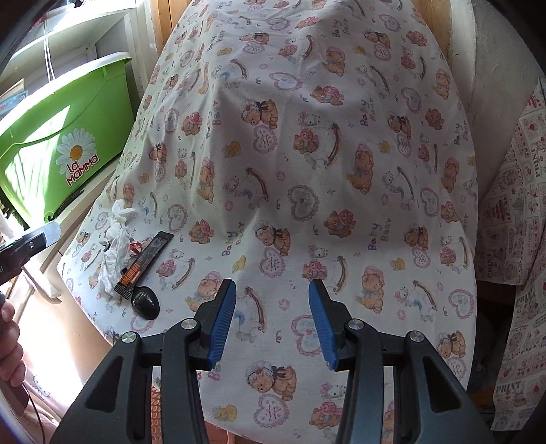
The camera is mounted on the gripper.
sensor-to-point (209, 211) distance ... 225 millimetres
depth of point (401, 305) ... 161 millimetres
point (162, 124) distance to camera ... 234 millimetres
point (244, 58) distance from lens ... 173 millimetres
